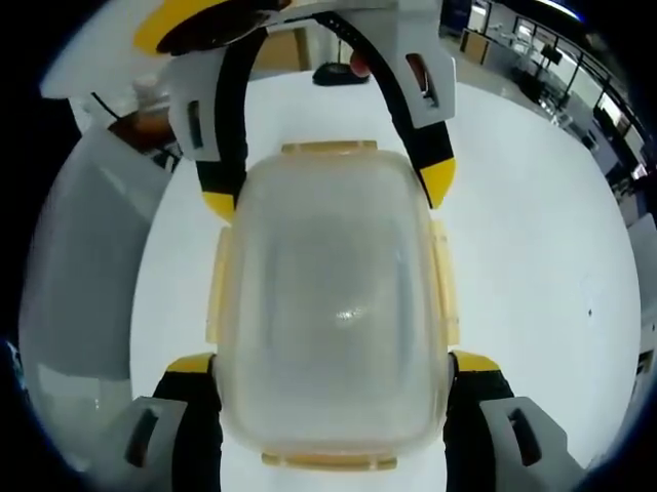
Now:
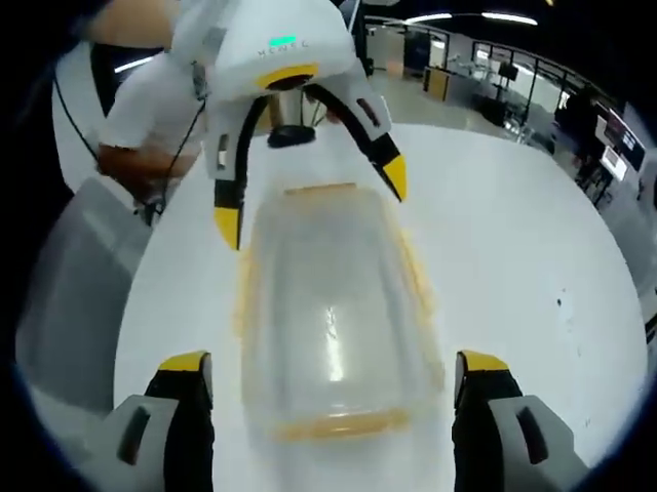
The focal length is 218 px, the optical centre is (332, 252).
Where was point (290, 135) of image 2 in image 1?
[340, 73]
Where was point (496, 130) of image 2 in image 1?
[531, 105]
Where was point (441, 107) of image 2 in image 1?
[478, 69]
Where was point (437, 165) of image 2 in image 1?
[500, 137]
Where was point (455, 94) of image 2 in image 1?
[493, 61]
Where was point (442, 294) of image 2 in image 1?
[508, 285]
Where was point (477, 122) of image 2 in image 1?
[513, 93]
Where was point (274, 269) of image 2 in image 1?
[335, 233]
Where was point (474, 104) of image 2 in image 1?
[512, 75]
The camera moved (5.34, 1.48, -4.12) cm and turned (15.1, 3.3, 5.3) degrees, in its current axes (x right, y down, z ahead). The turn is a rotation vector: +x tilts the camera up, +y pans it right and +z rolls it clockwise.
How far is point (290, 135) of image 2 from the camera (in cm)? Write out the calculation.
Same point in image 1: (340, 73)
Lens distortion: too large to triangulate
Depth by eye ≈ 37.7 cm
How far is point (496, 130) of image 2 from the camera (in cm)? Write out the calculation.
Same point in image 1: (531, 105)
Lens distortion: too large to triangulate
Depth by eye ≈ 240.4 cm
